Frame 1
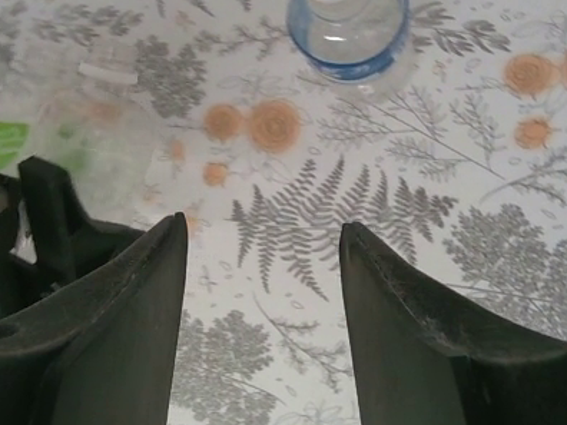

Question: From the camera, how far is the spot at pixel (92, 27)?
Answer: 453mm

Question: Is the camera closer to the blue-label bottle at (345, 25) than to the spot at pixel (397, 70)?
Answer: yes

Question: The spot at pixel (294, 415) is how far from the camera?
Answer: 405mm

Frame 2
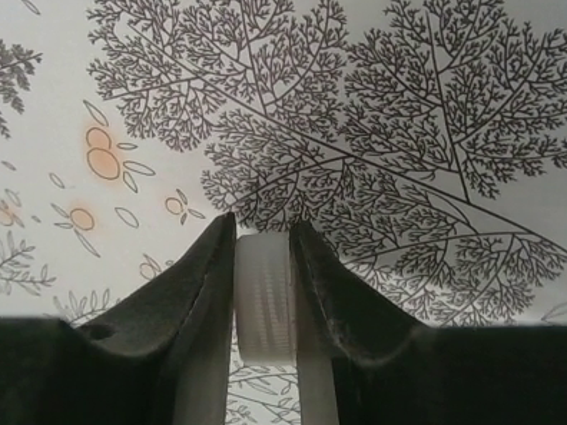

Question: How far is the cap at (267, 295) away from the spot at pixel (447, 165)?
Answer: 53mm

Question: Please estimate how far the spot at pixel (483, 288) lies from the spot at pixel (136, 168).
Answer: 98mm

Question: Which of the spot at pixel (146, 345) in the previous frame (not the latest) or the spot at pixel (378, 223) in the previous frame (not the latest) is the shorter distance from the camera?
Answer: the spot at pixel (146, 345) in the previous frame (not the latest)

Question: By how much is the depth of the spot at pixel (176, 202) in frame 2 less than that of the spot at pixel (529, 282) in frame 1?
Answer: 203mm

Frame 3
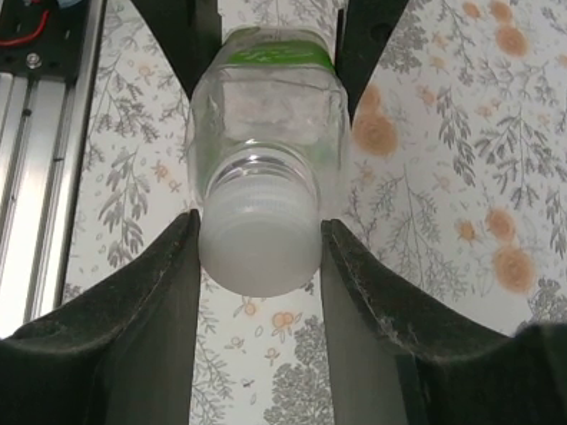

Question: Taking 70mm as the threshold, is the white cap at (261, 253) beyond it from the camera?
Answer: yes

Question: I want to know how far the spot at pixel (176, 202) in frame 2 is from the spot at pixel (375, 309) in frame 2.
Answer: 87mm

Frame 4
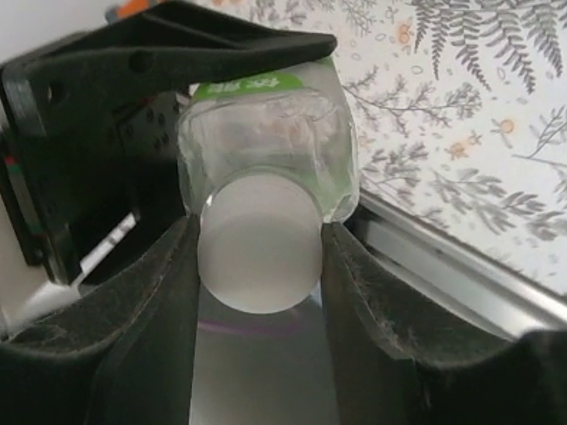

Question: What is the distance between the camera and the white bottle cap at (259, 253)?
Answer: 141mm

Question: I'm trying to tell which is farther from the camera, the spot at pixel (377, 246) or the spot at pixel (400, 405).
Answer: the spot at pixel (377, 246)

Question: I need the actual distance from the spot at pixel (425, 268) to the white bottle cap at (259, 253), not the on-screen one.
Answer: 318mm

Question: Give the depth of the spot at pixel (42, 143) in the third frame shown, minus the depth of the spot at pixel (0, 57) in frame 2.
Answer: 285mm

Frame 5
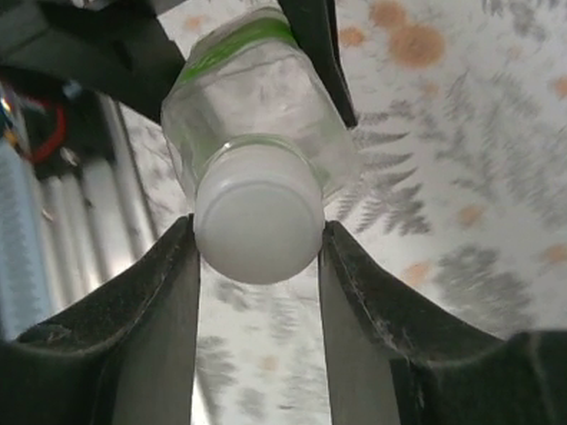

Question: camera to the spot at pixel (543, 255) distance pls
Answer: 396mm

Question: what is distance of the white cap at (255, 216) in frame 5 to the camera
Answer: 136mm

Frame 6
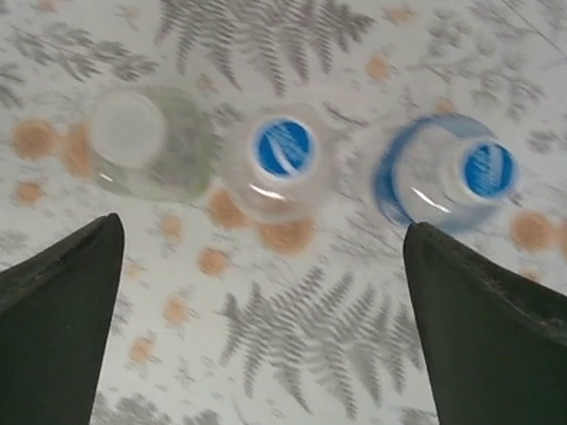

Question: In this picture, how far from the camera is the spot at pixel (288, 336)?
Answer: 401mm

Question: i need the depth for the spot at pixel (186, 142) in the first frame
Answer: 429mm

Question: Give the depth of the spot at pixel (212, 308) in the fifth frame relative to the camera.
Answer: 416mm

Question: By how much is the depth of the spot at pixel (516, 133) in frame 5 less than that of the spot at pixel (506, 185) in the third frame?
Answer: 117mm

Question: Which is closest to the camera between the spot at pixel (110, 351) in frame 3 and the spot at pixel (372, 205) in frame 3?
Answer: the spot at pixel (110, 351) in frame 3

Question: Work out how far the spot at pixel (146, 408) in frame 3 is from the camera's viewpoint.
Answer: 82mm

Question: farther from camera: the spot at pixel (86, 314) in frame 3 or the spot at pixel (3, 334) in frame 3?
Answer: the spot at pixel (3, 334) in frame 3

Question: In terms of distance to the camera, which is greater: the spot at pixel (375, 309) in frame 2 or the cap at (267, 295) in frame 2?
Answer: the cap at (267, 295) in frame 2

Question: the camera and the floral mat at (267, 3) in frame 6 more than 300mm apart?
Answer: yes

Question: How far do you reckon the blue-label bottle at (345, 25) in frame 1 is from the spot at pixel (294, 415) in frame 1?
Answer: 272mm

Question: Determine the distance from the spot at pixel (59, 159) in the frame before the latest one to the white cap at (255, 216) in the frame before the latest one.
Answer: 386mm

